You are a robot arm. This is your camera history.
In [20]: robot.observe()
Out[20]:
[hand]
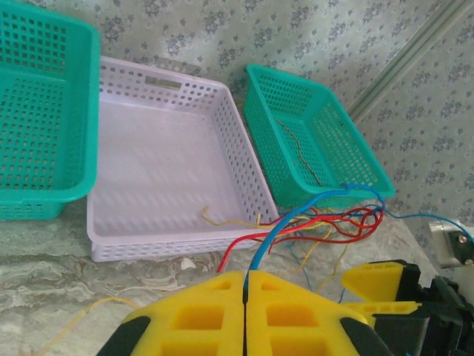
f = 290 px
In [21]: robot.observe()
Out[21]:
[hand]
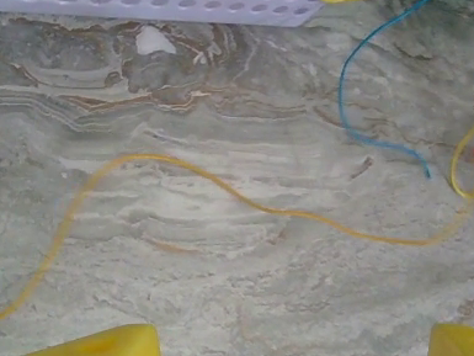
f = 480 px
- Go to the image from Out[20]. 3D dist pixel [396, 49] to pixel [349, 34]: 18.1 cm
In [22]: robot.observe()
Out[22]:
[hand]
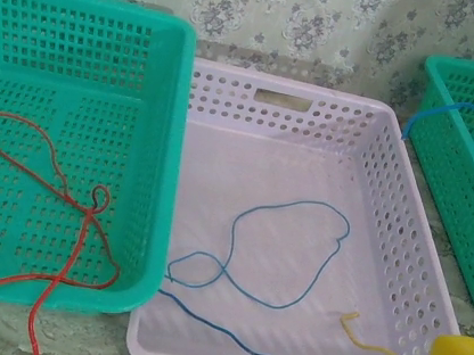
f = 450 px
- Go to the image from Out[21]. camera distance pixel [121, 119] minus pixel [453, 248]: -7.3 cm
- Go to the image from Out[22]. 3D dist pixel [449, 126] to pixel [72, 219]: 43.1 cm
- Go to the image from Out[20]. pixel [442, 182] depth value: 72.4 cm
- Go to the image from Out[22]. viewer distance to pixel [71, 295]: 26.4 cm
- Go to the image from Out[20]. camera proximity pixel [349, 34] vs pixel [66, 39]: Pixel [66, 39]
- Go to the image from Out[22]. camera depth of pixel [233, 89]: 51.6 cm
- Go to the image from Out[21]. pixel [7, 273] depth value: 20.9 cm
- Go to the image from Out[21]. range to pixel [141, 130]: 25.1 cm
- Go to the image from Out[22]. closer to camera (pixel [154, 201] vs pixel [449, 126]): Pixel [154, 201]
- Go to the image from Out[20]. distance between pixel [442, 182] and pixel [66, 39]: 86.3 cm
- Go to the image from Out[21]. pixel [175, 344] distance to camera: 22.8 cm
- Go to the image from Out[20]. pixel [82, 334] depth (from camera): 31.2 cm
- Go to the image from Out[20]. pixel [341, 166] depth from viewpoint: 68.4 cm
